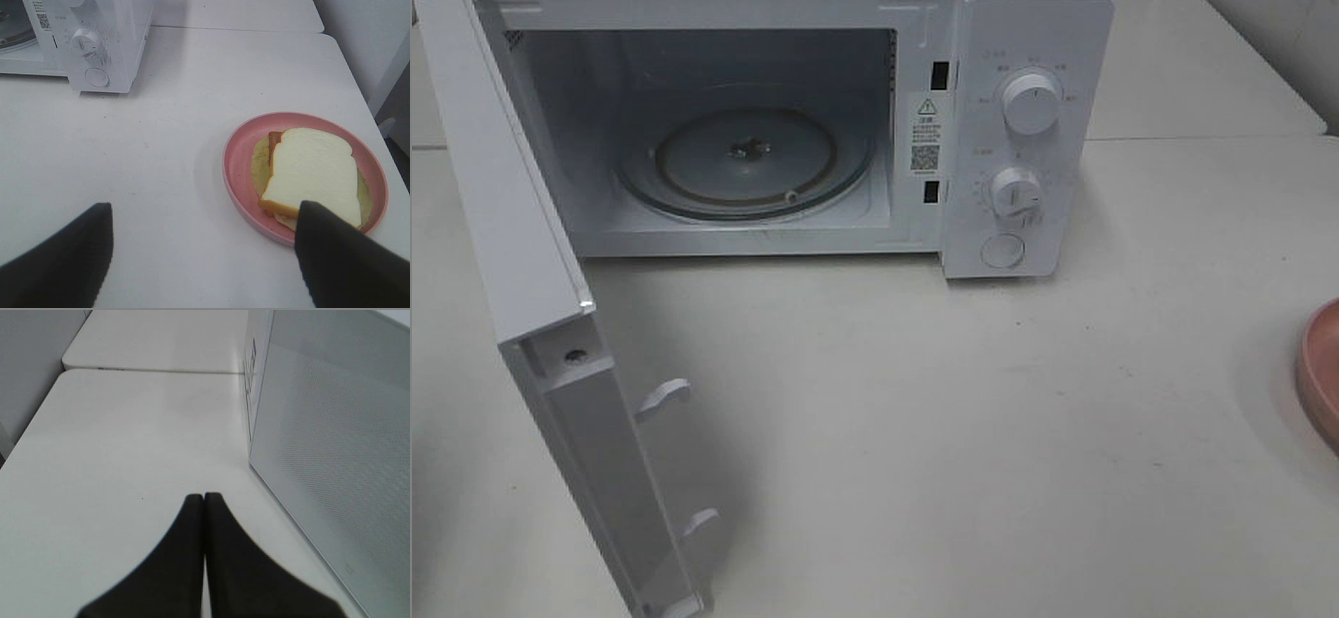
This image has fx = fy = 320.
Input: How far must you still advance to be level with the sandwich at pixel (311, 175)? [inches] Tell me briefly.
Output: Something like 9.5 in.
Input: Compute the distance along the gripper's forward axis from the finger tips to the pink plate at pixel (238, 145). [inches] Tell me briefly.
Output: About 12.7 in along the axis.
Input: need to line the fingers up with the sandwich at pixel (311, 175), which way, left or right? Tell me briefly.
Output: Right, that's it.
